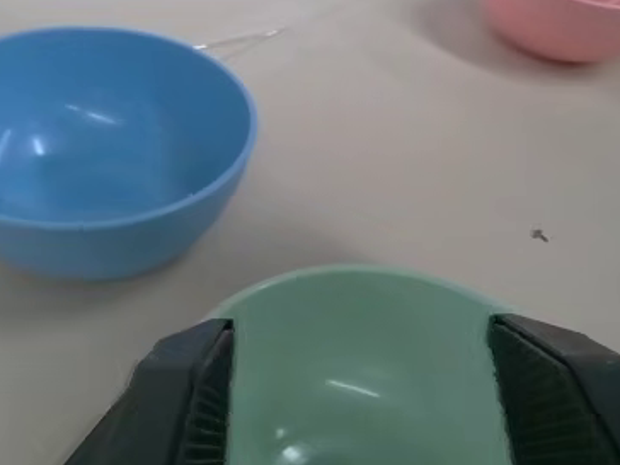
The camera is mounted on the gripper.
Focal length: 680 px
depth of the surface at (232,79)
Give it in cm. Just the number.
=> 29.0
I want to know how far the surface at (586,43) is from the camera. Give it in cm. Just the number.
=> 41.8
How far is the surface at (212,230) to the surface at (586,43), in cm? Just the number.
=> 26.9
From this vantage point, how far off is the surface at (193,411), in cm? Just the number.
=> 7.0
